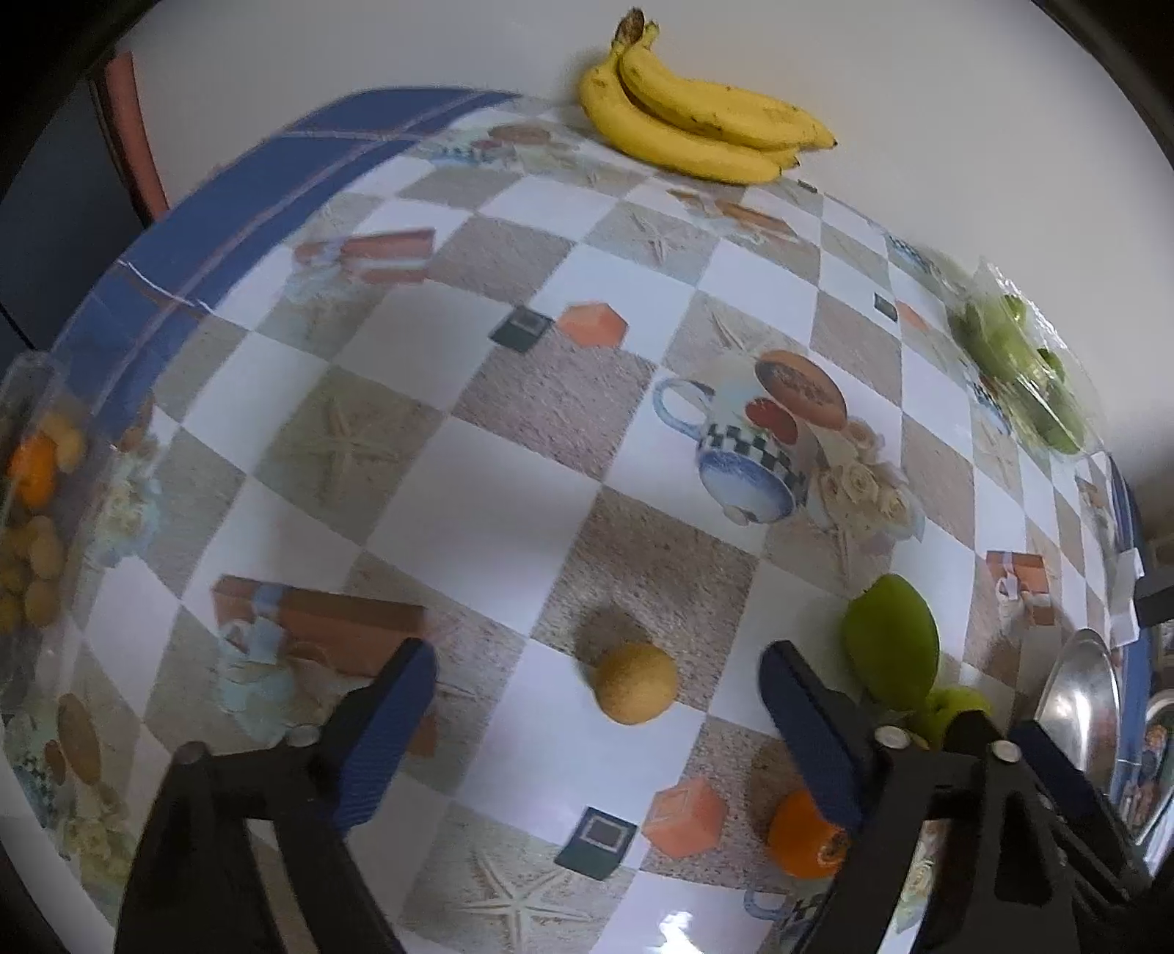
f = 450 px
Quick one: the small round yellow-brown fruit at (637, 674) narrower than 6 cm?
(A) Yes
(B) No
A
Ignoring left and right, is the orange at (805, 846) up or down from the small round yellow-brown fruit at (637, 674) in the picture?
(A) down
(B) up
A
